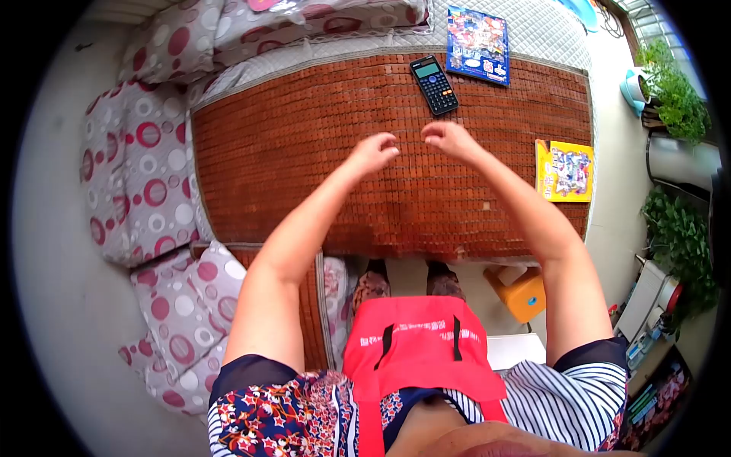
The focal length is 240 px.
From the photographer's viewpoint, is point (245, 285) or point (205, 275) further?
point (205, 275)

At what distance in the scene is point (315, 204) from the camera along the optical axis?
344mm

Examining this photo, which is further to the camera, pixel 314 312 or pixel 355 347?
pixel 314 312

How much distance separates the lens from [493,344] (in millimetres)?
1305

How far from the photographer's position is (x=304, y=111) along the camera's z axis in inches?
24.23

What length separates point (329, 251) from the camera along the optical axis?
830mm

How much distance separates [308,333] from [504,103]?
43.87 inches

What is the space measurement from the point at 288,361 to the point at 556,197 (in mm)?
801

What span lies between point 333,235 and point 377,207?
18.2cm

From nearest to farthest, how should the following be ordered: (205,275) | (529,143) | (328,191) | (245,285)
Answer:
(245,285)
(328,191)
(529,143)
(205,275)

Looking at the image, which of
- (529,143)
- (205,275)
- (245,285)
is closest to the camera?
(245,285)

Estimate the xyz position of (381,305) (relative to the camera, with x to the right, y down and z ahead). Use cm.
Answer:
(3.4, 25.3, 73.4)

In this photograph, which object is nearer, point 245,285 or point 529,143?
point 245,285

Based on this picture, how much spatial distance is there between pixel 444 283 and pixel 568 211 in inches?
20.79

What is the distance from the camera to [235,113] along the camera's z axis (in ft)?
2.121

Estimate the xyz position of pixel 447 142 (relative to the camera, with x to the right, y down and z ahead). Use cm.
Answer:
(13.7, -15.4, 38.9)

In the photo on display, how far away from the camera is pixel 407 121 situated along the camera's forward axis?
581 mm

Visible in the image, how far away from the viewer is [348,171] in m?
0.390

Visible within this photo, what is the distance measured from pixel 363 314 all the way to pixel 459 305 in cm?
30.8

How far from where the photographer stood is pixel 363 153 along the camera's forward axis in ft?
1.350

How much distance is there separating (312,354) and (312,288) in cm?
37.7

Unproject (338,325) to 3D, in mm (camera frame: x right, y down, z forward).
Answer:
(-138, 411, 923)

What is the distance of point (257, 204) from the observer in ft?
2.469
